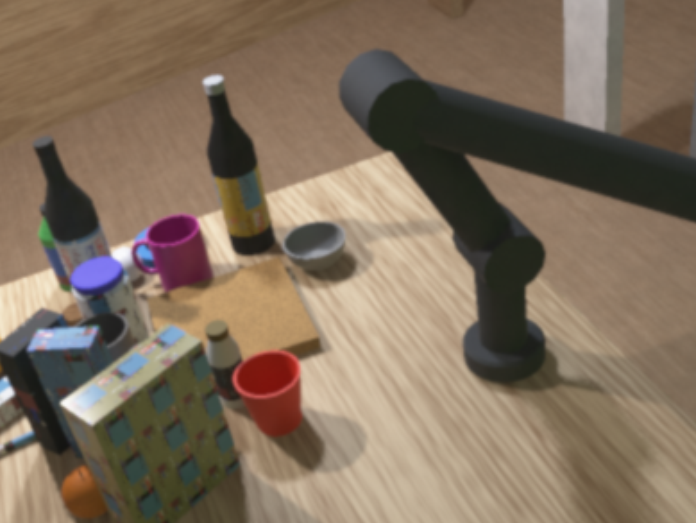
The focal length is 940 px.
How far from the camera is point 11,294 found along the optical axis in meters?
1.58

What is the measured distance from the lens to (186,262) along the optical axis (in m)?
1.47

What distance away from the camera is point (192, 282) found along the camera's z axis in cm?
149.0

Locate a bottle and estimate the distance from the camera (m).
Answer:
(224, 362), 1.226 m

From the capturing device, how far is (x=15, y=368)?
3.799 ft

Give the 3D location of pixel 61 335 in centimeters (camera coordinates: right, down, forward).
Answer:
(-35.2, 9.1, 114.0)

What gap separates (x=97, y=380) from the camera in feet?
3.40

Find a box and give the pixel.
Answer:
(247, 310)

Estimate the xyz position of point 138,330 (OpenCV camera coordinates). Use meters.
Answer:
(-0.307, 0.101, 1.366)

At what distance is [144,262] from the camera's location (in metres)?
1.57

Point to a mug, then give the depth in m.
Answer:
[176, 258], 1.459 m

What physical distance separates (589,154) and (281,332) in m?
0.56

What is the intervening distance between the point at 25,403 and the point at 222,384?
258 mm

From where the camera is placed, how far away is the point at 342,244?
1479 mm

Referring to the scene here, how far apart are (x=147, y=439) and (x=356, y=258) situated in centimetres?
56.4

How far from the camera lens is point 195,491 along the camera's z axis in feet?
3.74
